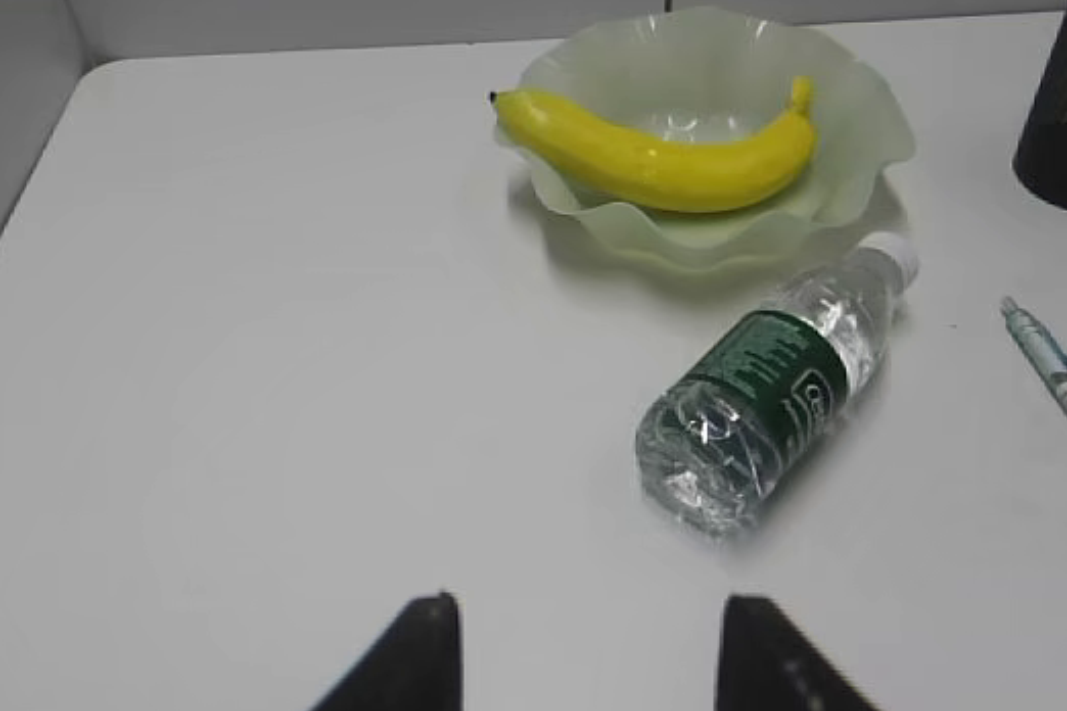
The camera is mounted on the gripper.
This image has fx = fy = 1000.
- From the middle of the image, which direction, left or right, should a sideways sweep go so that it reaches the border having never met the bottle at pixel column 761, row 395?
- Left
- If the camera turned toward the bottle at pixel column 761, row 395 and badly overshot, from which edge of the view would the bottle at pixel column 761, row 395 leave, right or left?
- Left
